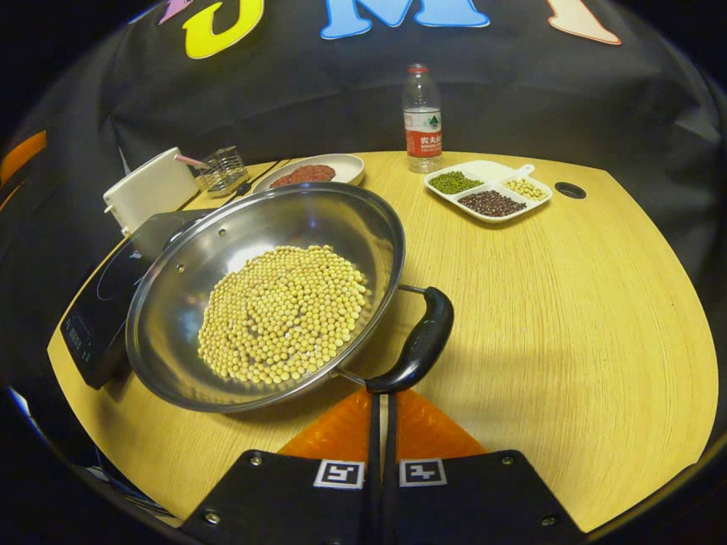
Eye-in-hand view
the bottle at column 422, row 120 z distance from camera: 360 millimeters
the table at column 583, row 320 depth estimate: 179 millimeters
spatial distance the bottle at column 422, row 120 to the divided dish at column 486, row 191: 165 millimeters
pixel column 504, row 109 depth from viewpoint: 385 millimeters
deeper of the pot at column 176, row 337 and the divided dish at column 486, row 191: The divided dish
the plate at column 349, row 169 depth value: 478 millimeters
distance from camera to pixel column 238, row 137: 611 millimeters
